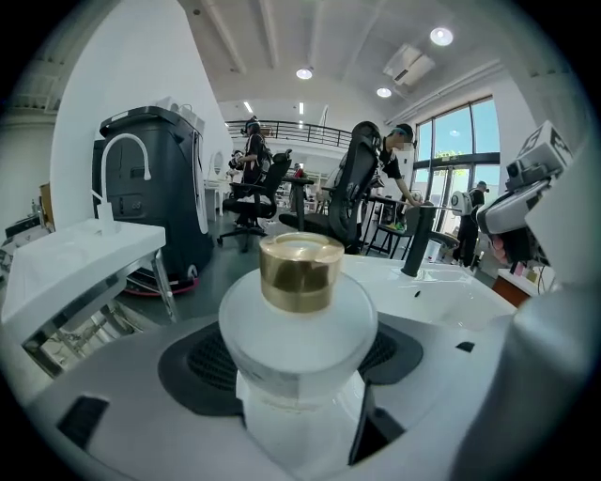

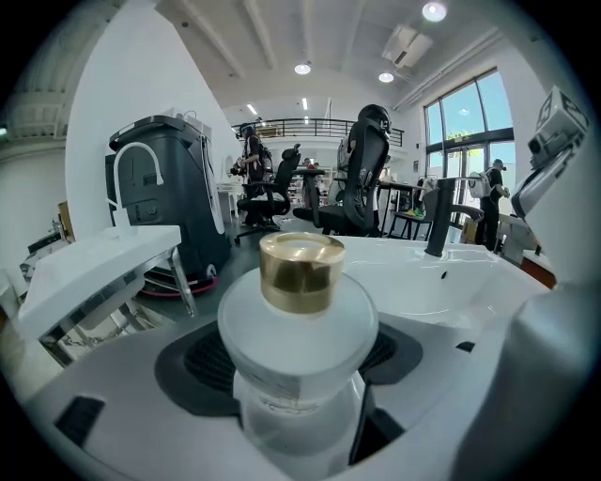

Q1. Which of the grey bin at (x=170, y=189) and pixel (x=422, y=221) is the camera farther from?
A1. pixel (x=422, y=221)

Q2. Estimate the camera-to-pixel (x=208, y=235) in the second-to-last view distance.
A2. approximately 41.7in

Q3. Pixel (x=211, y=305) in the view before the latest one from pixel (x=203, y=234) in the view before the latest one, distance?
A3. approximately 22.0in

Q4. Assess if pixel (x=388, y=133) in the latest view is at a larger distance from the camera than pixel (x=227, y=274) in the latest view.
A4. no

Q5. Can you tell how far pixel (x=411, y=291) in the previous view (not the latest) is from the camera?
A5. approximately 10.5in

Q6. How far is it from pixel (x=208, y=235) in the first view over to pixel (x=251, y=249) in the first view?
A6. approximately 19.4in

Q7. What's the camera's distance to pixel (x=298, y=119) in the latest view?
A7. approximately 177.8in

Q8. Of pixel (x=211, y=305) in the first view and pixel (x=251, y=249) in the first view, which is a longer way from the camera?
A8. pixel (x=251, y=249) in the first view

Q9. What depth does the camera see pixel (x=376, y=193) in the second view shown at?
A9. approximately 33.4in

